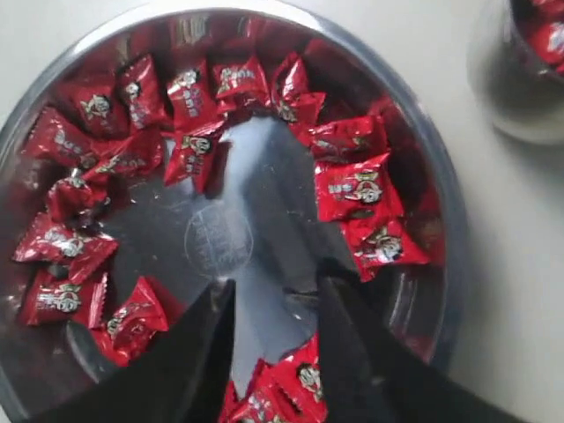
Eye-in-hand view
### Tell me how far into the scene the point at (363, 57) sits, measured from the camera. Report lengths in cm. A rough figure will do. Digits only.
18

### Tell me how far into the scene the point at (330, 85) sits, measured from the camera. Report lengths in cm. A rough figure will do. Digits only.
21

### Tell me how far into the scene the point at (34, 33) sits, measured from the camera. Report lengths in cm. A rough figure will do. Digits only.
28

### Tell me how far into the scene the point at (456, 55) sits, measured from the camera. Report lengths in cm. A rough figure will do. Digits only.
21

